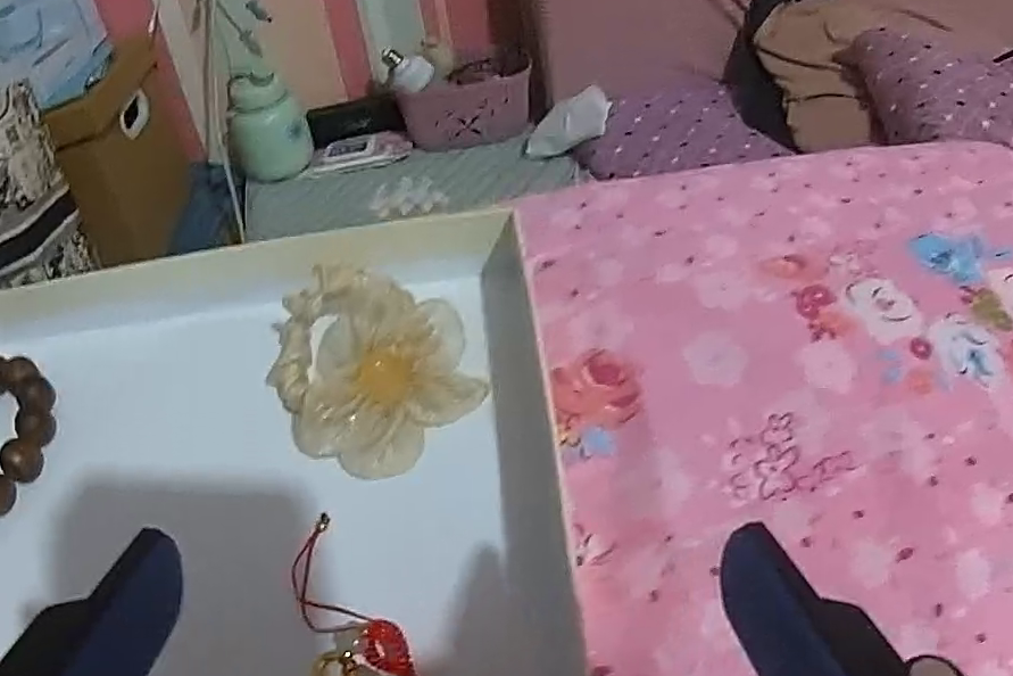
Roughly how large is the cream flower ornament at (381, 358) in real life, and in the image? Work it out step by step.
True size ≈ 6.7 cm
Opposite edges: (339, 460), (408, 293)
Apparent size = √((408 - 339)² + (460 - 293)²) = 181 px
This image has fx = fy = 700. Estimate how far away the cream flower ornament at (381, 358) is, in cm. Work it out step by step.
Depth = focal length × true size / apparent size = 700 × 6.7 / 181 = 25.9 cm
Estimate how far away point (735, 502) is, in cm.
20.8
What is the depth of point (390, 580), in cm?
21.4
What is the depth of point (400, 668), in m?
0.184
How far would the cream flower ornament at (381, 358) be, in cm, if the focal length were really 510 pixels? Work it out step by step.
Depth = focal length × true size / apparent size = 510 × 6.7 / 181 = 18.9 cm
